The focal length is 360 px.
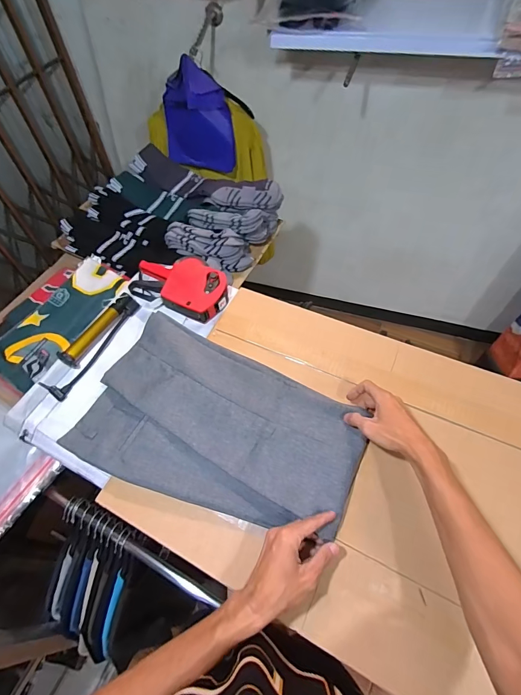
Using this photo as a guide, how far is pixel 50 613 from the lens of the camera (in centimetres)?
76.4

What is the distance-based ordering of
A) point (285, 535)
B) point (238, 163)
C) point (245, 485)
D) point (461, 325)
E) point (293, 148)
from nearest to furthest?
point (285, 535), point (245, 485), point (238, 163), point (293, 148), point (461, 325)

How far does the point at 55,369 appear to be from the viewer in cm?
71.8

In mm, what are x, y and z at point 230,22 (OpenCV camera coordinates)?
(-109, -1150, 1279)

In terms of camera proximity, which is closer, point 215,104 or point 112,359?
point 112,359

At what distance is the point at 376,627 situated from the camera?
0.496 metres

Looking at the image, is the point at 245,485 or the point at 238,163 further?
the point at 238,163

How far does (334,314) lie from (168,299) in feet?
4.244

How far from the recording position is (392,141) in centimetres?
142.8

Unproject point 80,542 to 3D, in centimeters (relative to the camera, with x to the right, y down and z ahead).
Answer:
(-39.0, 42.1, 76.8)

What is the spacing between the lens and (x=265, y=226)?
105.0cm

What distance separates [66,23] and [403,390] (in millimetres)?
1913

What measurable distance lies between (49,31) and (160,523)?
196.0 centimetres

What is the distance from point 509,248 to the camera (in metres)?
1.495

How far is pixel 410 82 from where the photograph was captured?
4.175ft

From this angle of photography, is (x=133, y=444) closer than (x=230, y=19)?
Yes

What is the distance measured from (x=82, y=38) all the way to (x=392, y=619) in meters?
2.105

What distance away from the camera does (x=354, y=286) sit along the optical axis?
1838 mm

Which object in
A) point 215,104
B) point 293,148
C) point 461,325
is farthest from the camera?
point 461,325

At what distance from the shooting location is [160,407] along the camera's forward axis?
643 millimetres

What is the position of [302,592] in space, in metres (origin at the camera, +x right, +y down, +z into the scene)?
(0.051, 0.305, 0.455)

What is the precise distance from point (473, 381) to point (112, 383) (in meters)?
0.664

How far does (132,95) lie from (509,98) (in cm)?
145.5
